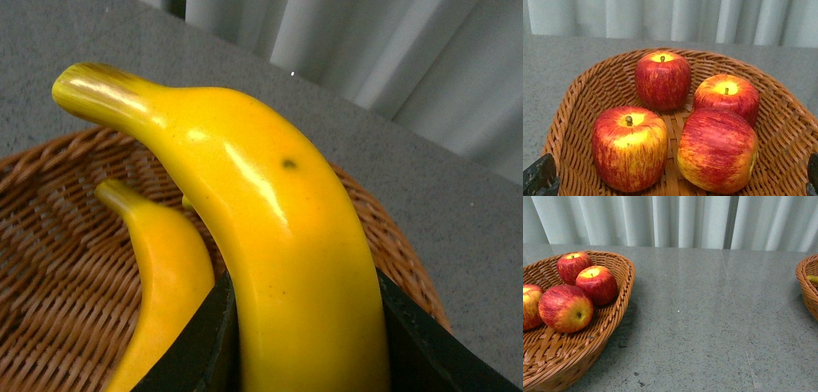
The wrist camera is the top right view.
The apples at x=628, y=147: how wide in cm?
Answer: 6.2
